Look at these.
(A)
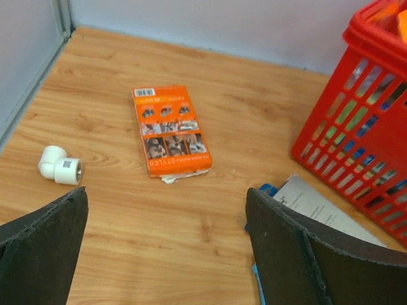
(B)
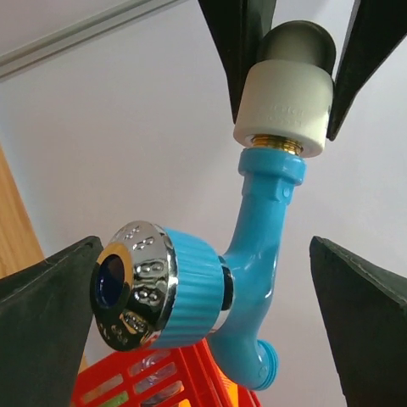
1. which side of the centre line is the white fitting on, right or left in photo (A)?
Left.
